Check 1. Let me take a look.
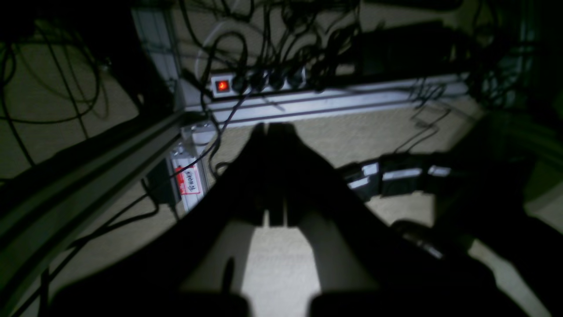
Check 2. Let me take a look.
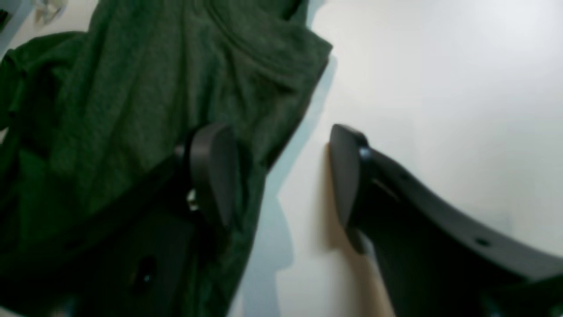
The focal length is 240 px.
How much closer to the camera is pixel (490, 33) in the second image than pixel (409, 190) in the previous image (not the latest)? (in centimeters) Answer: 58 centimetres
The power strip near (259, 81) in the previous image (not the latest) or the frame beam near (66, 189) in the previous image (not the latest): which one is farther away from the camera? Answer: The power strip
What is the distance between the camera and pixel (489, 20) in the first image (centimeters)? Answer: 54 centimetres
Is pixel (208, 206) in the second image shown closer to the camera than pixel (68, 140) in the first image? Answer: Yes
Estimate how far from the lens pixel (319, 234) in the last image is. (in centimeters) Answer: 12 centimetres
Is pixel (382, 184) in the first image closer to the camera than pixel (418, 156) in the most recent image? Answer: No
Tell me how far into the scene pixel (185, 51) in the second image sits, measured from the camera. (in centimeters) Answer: 13 centimetres
